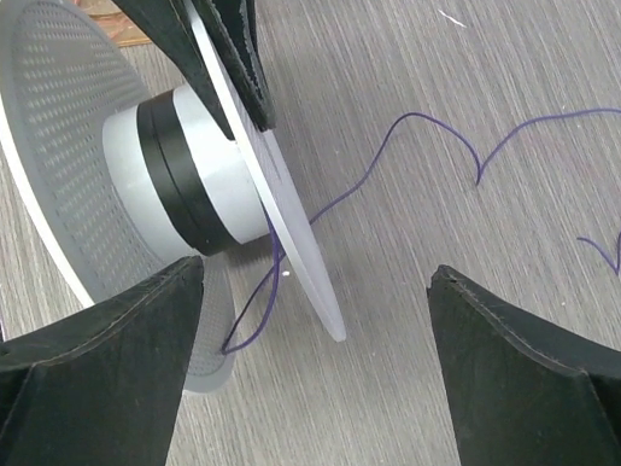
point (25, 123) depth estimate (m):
0.147
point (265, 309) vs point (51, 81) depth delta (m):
0.158
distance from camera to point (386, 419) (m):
0.323
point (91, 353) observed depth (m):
0.081
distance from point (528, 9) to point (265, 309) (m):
0.318
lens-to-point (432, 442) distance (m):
0.322
